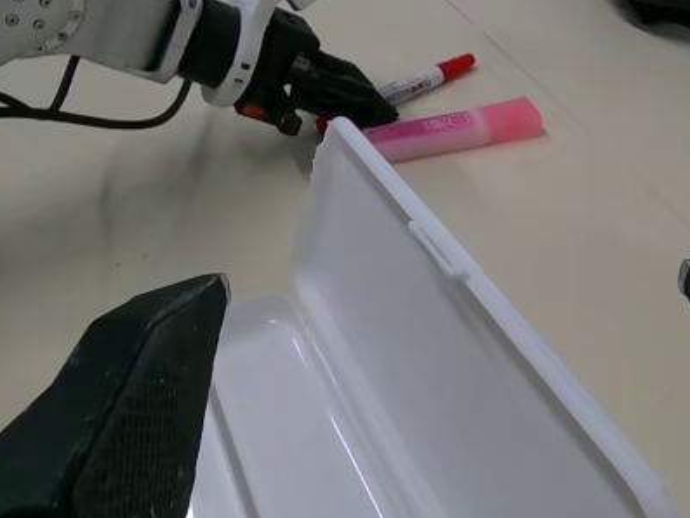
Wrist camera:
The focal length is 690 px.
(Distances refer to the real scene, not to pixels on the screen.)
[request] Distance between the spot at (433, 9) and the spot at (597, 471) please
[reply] around 0.455 m
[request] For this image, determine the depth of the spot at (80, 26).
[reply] around 0.322 m
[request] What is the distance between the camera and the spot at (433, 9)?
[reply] around 0.535 m
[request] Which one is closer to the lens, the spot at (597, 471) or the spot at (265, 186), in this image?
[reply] the spot at (597, 471)
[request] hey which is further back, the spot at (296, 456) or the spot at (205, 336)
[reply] the spot at (296, 456)
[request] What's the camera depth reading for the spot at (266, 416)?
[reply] around 0.275 m
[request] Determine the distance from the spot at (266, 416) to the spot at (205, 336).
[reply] around 0.188 m
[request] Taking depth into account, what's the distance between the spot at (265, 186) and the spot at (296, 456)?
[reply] around 0.176 m
